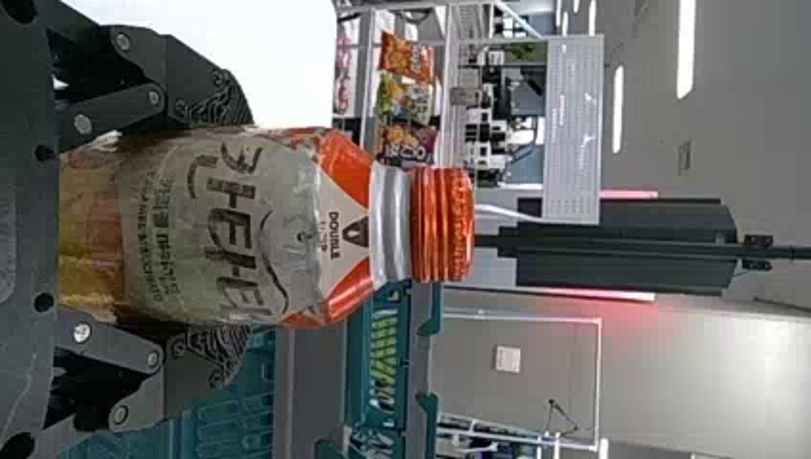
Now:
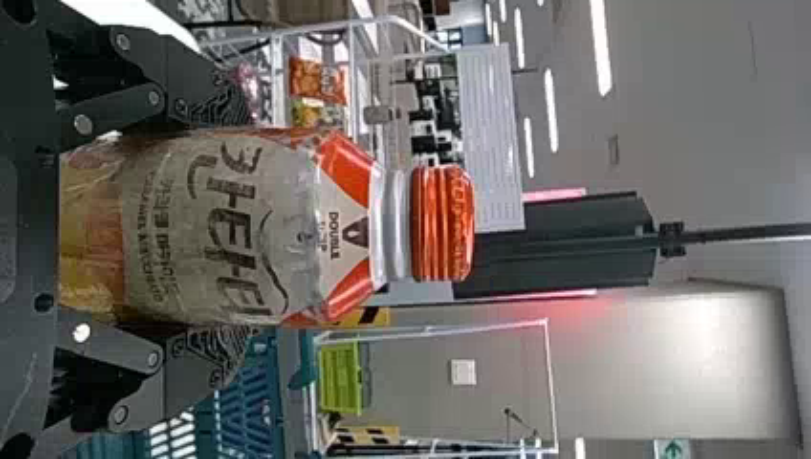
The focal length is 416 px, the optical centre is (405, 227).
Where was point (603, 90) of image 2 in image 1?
[681, 92]
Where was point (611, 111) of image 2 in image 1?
[685, 115]
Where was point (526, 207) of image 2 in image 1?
[602, 203]
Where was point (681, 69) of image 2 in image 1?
[780, 75]
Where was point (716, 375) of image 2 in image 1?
[778, 400]
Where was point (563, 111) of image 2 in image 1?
[632, 111]
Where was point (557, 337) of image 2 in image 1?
[610, 338]
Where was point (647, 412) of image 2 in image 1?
[696, 425]
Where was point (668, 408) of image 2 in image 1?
[719, 425]
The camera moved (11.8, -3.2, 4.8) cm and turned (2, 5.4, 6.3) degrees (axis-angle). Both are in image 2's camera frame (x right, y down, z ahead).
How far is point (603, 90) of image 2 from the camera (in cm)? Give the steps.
Match in image 1: (681, 92)
Lens distortion: small
Without the rotation = (681, 92) rotated by (-2, -5.4, -6.3) degrees = (611, 89)
Disparity in x = 611 - 603 = 8 px, too small to triangulate
Depth ≈ 403.3 cm
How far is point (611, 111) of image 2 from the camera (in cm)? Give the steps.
Match in image 1: (685, 115)
Lens distortion: small
Without the rotation = (685, 115) rotated by (-2, -5.4, -6.3) degrees = (617, 110)
Disparity in x = 617 - 611 = 6 px, too small to triangulate
Depth ≈ 395.6 cm
